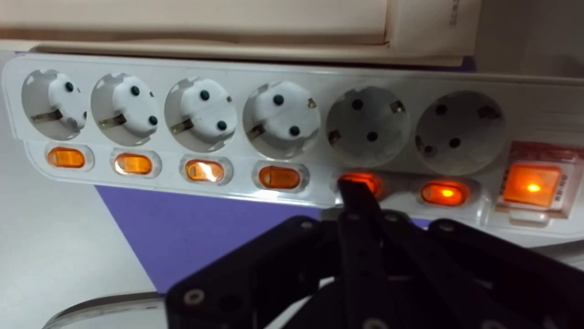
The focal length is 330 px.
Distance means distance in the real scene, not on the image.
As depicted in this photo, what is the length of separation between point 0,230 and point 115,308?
11.2 cm

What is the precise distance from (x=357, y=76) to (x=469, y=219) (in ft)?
0.30

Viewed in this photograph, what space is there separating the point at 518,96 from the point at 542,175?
0.135 ft

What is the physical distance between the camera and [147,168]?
18.9 cm

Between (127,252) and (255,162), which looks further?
(127,252)

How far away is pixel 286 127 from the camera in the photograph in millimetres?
184

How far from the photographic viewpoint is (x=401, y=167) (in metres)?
0.17

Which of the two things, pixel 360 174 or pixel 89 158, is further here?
pixel 89 158

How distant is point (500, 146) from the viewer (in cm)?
15.6

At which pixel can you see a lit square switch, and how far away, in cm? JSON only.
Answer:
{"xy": [532, 185], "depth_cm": 16.1}

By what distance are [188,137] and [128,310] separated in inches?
6.76

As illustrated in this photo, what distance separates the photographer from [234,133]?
172mm

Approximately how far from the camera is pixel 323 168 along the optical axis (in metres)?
0.17

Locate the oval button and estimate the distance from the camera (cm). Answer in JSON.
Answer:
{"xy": [445, 193], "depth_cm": 16.7}

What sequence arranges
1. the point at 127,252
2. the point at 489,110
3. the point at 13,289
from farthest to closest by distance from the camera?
the point at 13,289 > the point at 127,252 > the point at 489,110

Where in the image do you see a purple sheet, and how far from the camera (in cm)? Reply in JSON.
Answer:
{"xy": [196, 233], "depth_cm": 24.2}

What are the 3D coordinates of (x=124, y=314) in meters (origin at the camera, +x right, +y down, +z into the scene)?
(-0.137, 0.120, 0.272)

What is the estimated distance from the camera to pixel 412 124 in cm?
15.8

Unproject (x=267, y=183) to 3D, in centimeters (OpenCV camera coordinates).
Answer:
(-1.4, 0.9, 17.8)

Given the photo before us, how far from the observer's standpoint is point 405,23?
0.15m
